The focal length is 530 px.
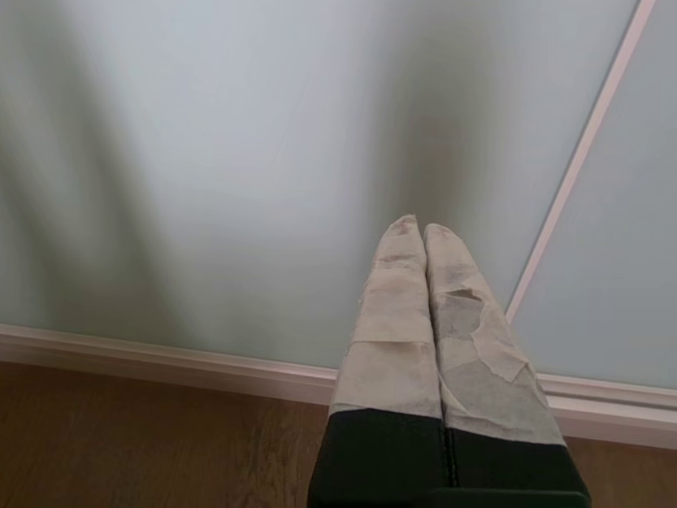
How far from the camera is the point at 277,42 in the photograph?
0.435 metres

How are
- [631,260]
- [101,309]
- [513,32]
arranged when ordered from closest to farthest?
[513,32], [631,260], [101,309]

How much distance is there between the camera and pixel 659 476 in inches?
29.86

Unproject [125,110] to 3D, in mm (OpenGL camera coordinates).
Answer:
(-197, 134, -504)

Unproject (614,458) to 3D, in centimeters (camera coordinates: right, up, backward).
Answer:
(42.5, -31.5, -76.8)

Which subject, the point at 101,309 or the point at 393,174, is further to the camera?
the point at 101,309

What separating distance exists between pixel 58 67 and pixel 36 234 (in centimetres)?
24.4

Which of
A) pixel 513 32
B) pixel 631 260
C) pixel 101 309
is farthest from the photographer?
pixel 101 309

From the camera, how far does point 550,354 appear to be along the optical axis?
2.234 ft

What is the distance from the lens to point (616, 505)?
729mm

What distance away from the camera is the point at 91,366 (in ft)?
2.677

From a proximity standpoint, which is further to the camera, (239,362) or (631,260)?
(239,362)

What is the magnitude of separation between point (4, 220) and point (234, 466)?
1.408 ft

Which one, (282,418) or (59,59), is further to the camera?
(282,418)

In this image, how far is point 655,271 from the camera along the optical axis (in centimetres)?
55.1

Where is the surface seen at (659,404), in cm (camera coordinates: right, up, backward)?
(47.2, -22.1, -73.2)

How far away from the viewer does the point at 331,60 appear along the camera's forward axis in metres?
0.438

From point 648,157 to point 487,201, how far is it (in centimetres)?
14.8

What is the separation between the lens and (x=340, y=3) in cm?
40.6

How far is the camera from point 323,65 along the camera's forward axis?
44.2 centimetres

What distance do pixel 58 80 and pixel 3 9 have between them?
6.5 centimetres

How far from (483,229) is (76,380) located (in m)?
0.650

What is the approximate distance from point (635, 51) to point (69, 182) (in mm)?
554
